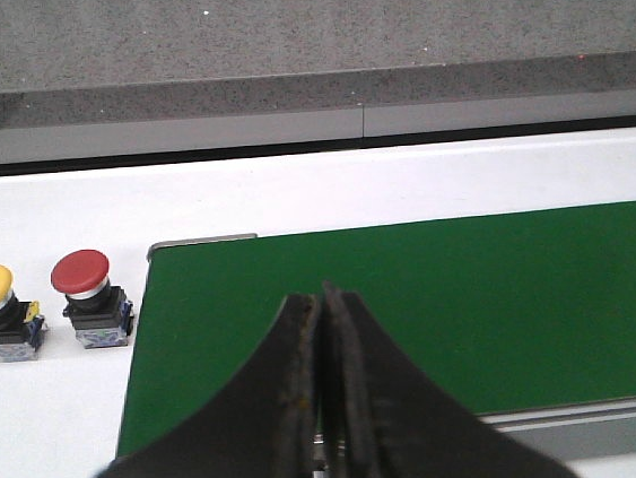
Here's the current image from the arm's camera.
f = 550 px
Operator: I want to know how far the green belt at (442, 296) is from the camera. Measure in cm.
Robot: 36
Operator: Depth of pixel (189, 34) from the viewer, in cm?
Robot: 59
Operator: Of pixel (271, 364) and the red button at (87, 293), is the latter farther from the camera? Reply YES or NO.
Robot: YES
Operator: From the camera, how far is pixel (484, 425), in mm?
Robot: 72
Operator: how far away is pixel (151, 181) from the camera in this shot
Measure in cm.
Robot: 57
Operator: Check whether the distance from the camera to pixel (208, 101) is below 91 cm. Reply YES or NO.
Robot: YES
